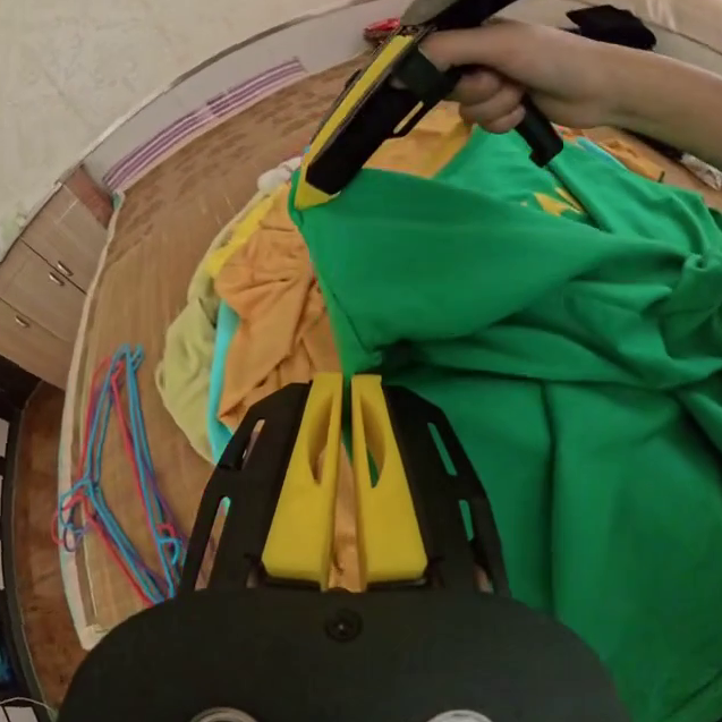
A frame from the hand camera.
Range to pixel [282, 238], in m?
0.38 m.
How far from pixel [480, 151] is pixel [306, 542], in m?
0.46 m.
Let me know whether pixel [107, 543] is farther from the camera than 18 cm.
Yes.
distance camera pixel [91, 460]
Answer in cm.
39 cm.
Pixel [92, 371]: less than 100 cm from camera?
Yes.
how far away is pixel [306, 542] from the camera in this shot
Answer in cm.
6 cm.
